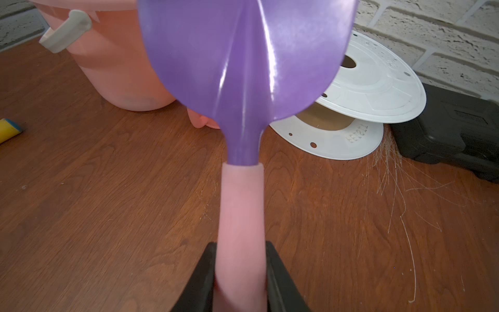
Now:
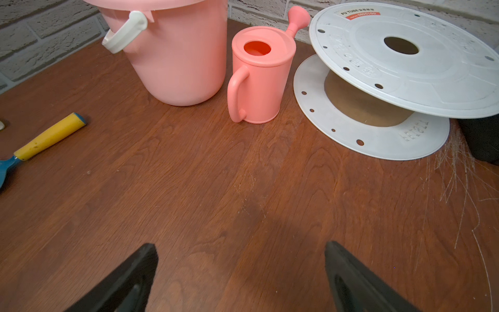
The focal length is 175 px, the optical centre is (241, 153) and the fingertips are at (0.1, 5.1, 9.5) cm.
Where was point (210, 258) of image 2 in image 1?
[170, 269]
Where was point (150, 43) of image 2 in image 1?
[97, 45]
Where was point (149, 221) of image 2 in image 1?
[100, 237]
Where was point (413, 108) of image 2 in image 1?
[350, 114]
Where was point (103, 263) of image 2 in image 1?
[41, 291]
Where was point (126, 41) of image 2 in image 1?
[67, 41]
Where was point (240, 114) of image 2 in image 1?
[202, 120]
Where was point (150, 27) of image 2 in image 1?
[95, 28]
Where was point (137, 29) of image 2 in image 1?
[80, 29]
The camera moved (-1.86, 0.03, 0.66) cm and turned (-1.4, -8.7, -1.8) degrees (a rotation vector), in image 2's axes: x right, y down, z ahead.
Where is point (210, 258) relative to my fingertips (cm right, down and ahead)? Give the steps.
Same point in image 1: (170, 269)
Lens distortion: small
Without the rotation = (170, 269) rotated by (1.4, 8.7, 1.8) degrees = (197, 256)
Disparity in x = 197 − 210 = -13 px
Pixels from centre = 197 − 241 = -44 px
Depth = (focal length × move right − pixels from centre × move ahead) / disparity = (175 × (-1.86) − (-44) × 0.66) / (-13) = (-325.5 − (-29.04)) / (-13) = -296.46 / (-13) = 22.8 cm
Right of the camera ≈ -4.1 cm
Down from the camera ≈ 12.7 cm
From the fingertips = (right, down, depth) − fingertips = (-4.1, 12.7, 22.8) − (0.1, 5.1, 9.5) = (-4.2, 7.6, 13.3) cm
If I closed now, would that point be between the fingertips? no
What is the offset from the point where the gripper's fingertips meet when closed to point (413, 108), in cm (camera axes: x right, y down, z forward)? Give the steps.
Same point in image 1: (350, 114)
Lens distortion: small
Without the rotation = (350, 114) rotated by (1.4, 8.7, 1.8) degrees = (393, 109)
Disparity in x = 393 − 413 = -20 px
Pixels from centre = 393 − 241 = 152 px
Depth = (focal length × move right − pixels from centre × move ahead) / disparity = (175 × (-1.86) − 152 × 0.66) / (-20) = (-325.5 − 100.32) / (-20) = -425.82 / (-20) = 21.3 cm
Right of the camera ≈ 20.9 cm
Down from the camera ≈ -5.2 cm
From the fingertips = (right, down, depth) − fingertips = (20.9, -5.2, 21.3) − (0.1, 5.1, 9.5) = (20.8, -10.3, 11.8) cm
If I closed now, would that point be between the fingertips? no
